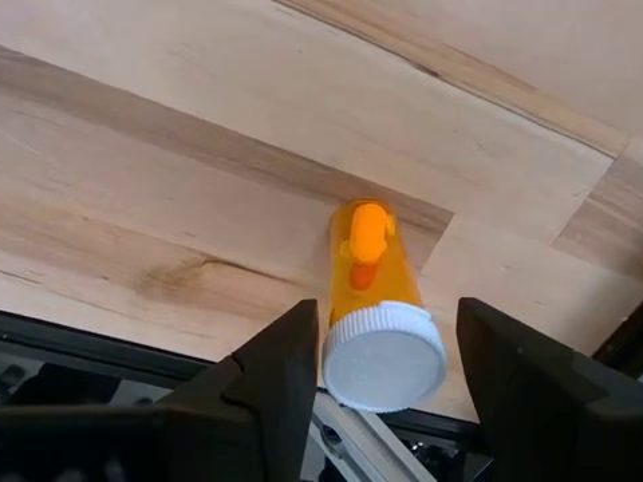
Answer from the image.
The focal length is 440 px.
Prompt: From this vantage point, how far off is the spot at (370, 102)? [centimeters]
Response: 12.2

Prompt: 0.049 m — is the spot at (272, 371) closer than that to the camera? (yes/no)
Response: no

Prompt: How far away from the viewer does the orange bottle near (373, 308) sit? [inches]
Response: 3.5

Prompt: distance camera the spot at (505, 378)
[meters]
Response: 0.077

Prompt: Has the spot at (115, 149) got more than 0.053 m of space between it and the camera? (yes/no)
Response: yes

